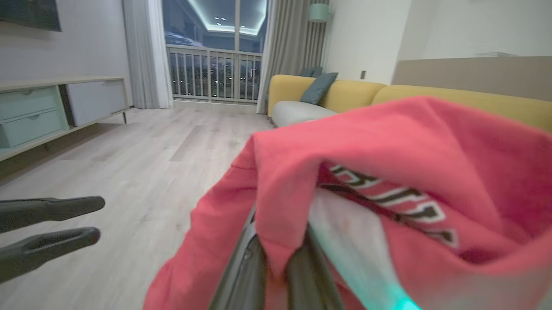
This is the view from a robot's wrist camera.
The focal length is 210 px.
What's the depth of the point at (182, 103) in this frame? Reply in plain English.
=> The camera's distance to the point at (182, 103) comes out to 12.4 ft.
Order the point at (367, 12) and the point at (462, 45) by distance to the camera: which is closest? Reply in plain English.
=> Looking at the point at (367, 12) and the point at (462, 45), the camera sits closer to the point at (462, 45).
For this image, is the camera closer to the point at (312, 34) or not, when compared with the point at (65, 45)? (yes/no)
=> No
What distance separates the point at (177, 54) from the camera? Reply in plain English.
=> The distance between the lens and the point at (177, 54) is 12.1 ft.
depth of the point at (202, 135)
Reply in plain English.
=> The camera sees the point at (202, 135) at a depth of 7.7 ft.
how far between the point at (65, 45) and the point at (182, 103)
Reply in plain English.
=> The point at (182, 103) lies at a distance from the point at (65, 45) of about 6.1 ft.
